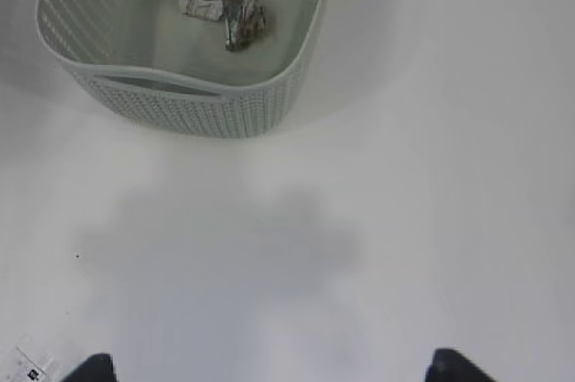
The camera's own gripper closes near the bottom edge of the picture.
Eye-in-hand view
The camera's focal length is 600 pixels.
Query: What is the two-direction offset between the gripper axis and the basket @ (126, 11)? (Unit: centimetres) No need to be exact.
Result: 9 centimetres left, 5 centimetres up
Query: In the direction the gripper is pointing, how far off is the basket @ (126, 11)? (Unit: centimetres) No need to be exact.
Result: 35 centimetres
